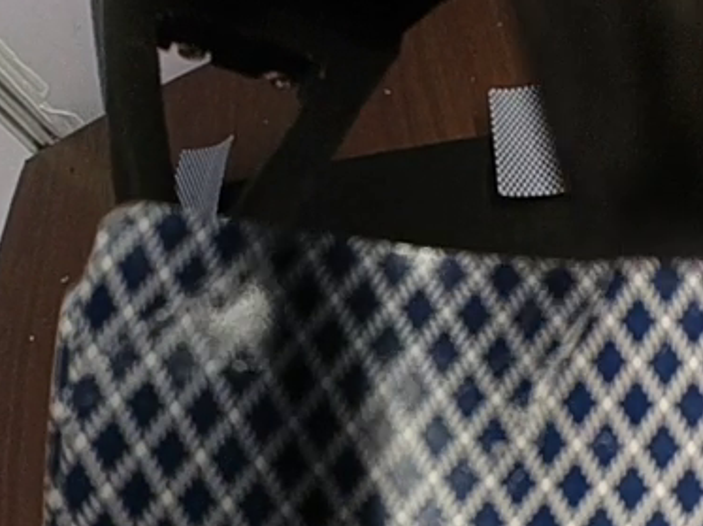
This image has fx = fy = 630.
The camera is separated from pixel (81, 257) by 0.532 meters.
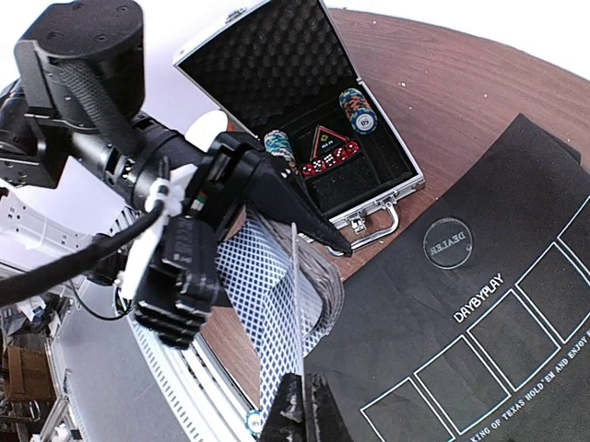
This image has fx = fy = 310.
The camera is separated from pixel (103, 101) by 0.122 meters.
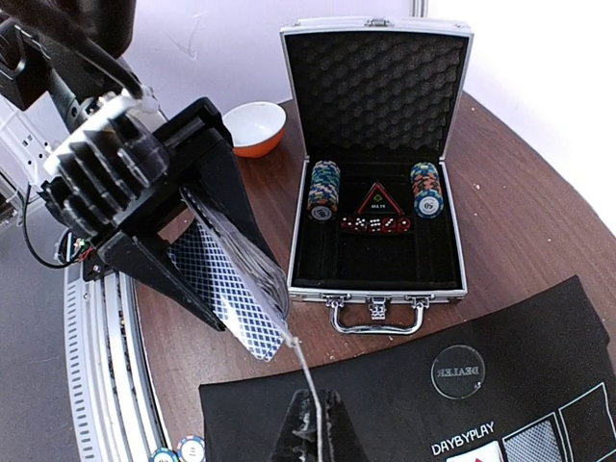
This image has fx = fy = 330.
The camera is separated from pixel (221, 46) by 0.543 meters.
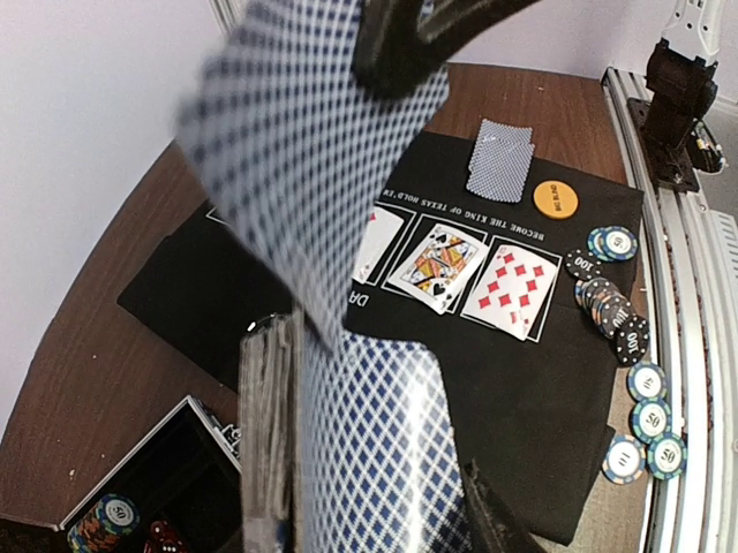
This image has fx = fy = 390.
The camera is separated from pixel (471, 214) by 0.383 meters.
